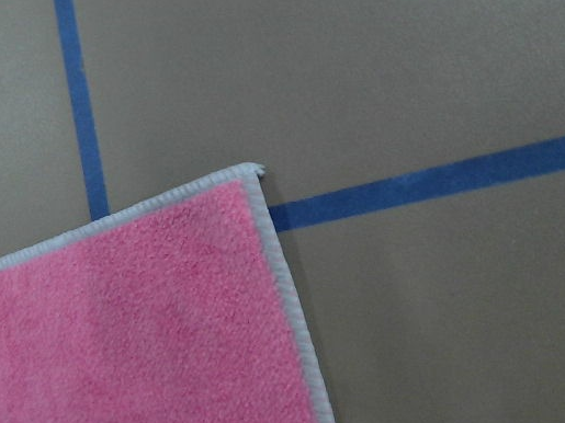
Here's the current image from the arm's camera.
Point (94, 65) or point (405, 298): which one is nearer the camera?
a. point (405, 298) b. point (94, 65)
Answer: a. point (405, 298)
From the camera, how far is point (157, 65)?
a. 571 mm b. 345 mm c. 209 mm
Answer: c. 209 mm
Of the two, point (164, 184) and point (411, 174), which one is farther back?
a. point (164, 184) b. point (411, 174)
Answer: a. point (164, 184)
